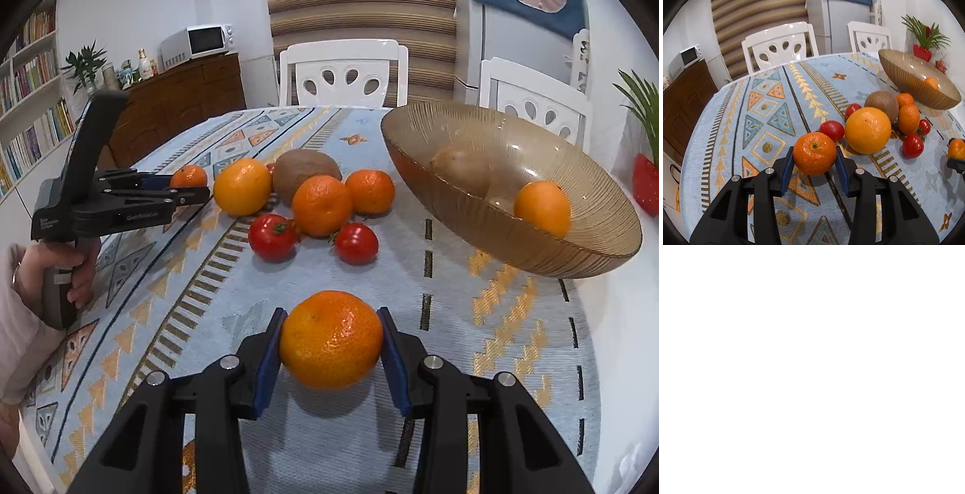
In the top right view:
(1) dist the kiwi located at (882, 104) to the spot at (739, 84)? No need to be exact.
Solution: 42 centimeters
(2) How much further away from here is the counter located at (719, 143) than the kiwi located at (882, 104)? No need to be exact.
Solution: 3 centimeters
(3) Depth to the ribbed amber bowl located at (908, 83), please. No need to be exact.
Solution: 15 centimeters
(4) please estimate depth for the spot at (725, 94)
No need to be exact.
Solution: 31 centimeters
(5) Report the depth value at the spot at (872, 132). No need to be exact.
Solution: 11 centimeters
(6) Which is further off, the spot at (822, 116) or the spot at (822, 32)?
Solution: The spot at (822, 32)
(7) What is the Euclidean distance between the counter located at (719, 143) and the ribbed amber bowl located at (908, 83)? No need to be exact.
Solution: 37 centimeters
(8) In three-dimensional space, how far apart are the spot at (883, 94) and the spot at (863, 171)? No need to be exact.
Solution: 12 centimeters
